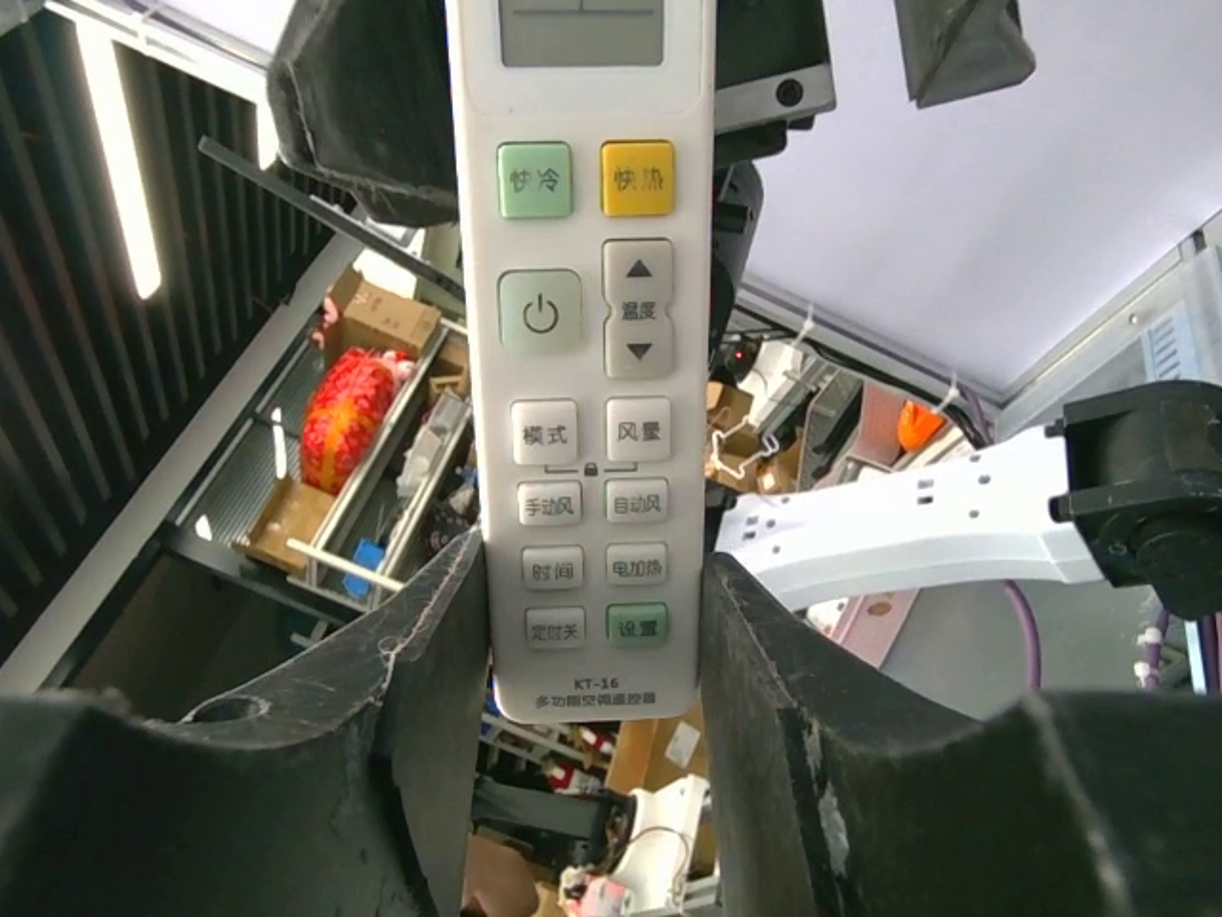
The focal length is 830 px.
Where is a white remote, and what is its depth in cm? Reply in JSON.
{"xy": [583, 75], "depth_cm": 10.8}
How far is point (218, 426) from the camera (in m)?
3.904
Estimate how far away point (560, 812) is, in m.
1.062
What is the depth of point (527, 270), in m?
0.116
